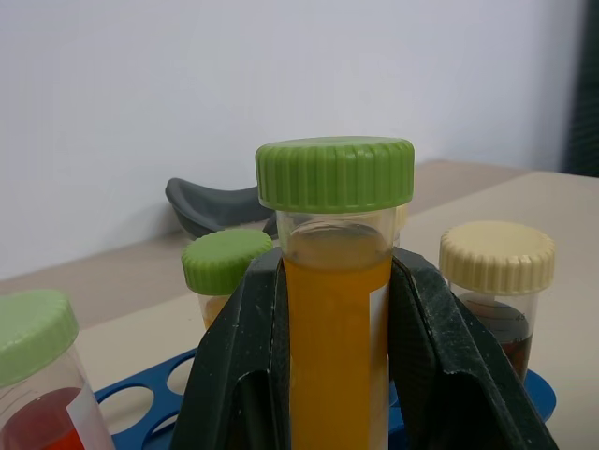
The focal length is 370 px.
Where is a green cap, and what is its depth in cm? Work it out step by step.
Position in the image: (328, 175)
Endpoints: (256, 175), (413, 175)
Apparent size = 413 - 256 = 157 px
Physical size ≈ 3.1 cm
Depth = focal length * physical size / apparent size = 370 * 3.1 / 157 = 7.3 cm
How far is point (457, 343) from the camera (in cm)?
6.0
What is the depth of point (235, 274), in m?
0.128
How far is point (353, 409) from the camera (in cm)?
8.4
